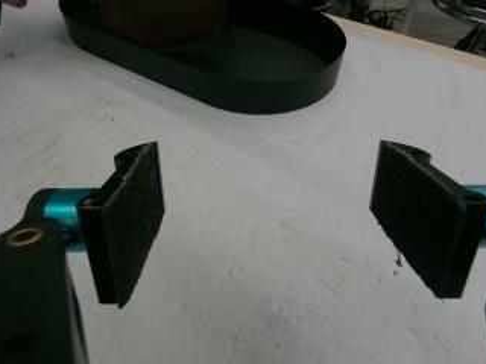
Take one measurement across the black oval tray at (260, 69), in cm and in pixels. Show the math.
Physical span ≈ 22.0 cm
Edges: (99, 56), (340, 56)
Span in pixels = 340 - 99 = 241 px
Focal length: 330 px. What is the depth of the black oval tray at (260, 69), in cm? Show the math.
Depth = focal length · physical span / span in pixels = 330 · 22.0 / 241 = 30.1 cm
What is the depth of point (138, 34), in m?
0.30
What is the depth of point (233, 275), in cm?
16.7
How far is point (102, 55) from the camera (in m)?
0.30
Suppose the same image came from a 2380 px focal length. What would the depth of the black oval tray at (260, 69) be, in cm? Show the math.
Depth = focal length · physical span / span in pixels = 2380 · 22.0 / 241 = 217.3 cm
